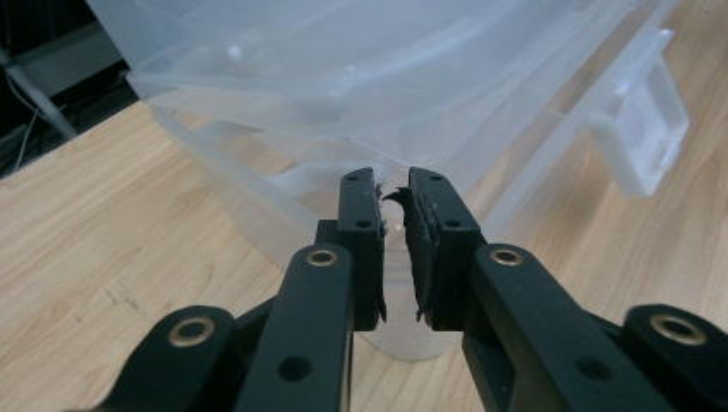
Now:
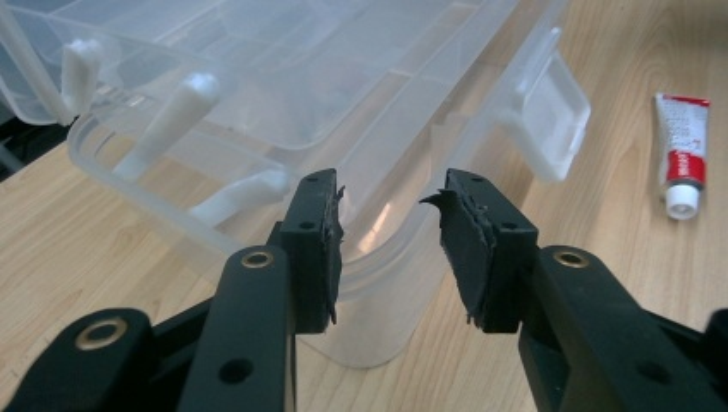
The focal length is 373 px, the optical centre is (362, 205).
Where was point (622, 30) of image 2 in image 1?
[715, 44]
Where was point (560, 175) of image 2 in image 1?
[648, 191]
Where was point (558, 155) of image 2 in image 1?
[647, 169]
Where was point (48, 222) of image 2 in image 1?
[113, 179]
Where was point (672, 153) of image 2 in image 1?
out of view
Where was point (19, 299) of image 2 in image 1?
[84, 248]
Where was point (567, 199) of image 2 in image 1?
[640, 217]
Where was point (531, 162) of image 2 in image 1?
[617, 172]
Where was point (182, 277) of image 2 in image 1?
[236, 247]
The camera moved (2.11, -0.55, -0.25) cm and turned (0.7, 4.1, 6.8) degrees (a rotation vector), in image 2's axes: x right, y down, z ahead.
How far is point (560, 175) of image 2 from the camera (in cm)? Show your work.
In image 1: (648, 191)
Lens distortion: small
Corrected for the turn = (648, 191) rotated by (-0.7, -4.1, -6.8) degrees = (604, 166)
Parallax in x = 604 - 560 = 44 px
Pixels from centre = 604 - 362 = 242 px
Depth = (focal length · move right - pixels from centre · move ahead) / parallax = (373 · 2.11 - 242 · (-0.25)) / 44 = (787.03 - (-60.5)) / 44 = 847.53 / 44 = 19.3 cm
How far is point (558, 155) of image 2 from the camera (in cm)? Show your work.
In image 1: (647, 169)
Lens distortion: small
Corrected for the turn = (647, 169) rotated by (-0.7, -4.1, -6.8) degrees = (601, 145)
Parallax in x = 601 - 558 = 43 px
Pixels from centre = 601 - 362 = 239 px
Depth = (focal length · move right - pixels from centre · move ahead) / parallax = (373 · 2.11 - 239 · (-0.25)) / 43 = (787.03 - (-59.75)) / 43 = 846.78 / 43 = 19.7 cm
